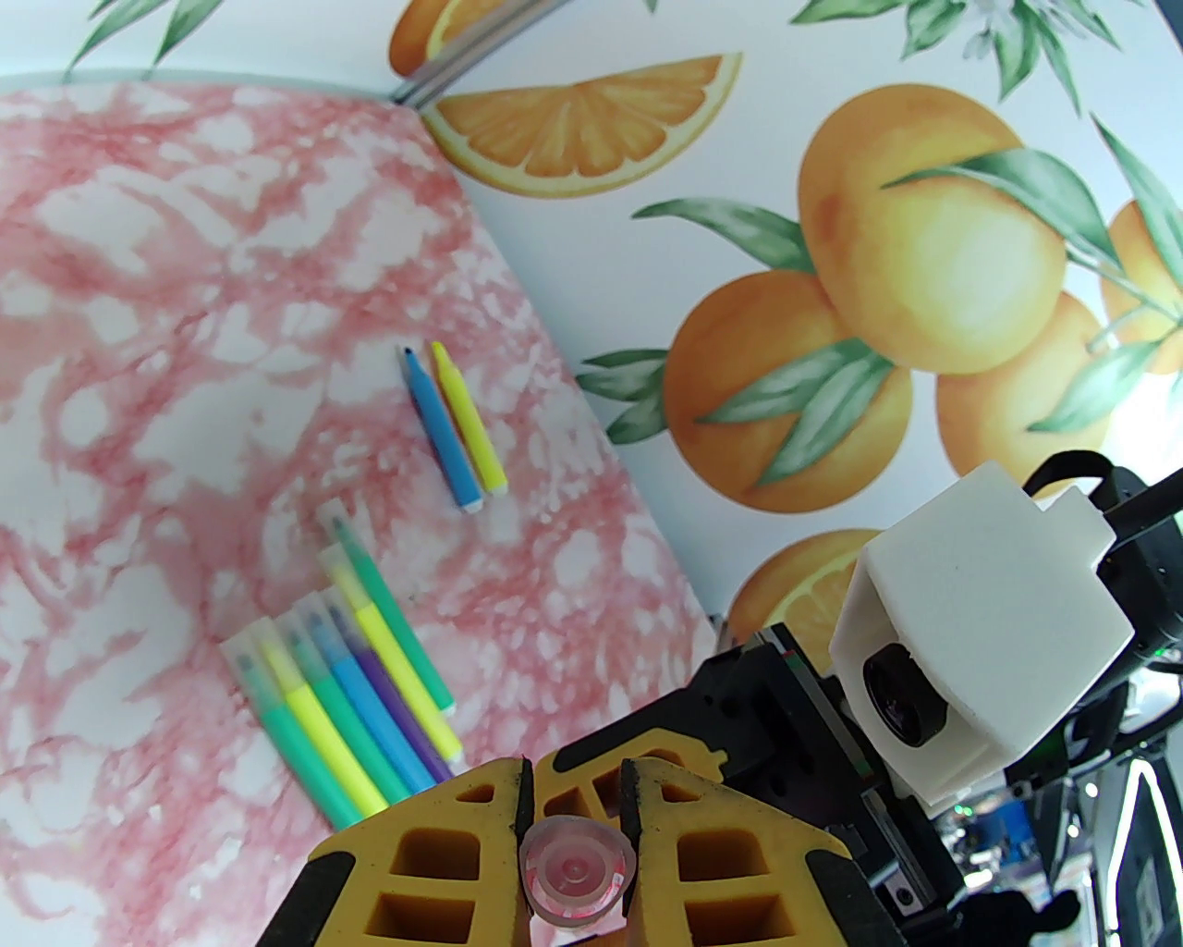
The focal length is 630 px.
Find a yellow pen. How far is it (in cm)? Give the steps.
Pixel: (471, 425)
Edge pixels: (435, 341), (499, 492)
Size in the image = √((499 − 435)² + (492 − 341)²) = 164 px
Actual size ≈ 12.0 cm
Distance from the camera = focal length × actual size / size in the image = 630 × 12.0 / 164 = 46.1 cm
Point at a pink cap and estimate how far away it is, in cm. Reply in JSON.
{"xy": [575, 869], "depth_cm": 6.5}
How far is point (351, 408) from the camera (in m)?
0.36
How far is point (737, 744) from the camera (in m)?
0.13
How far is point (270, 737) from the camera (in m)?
0.23
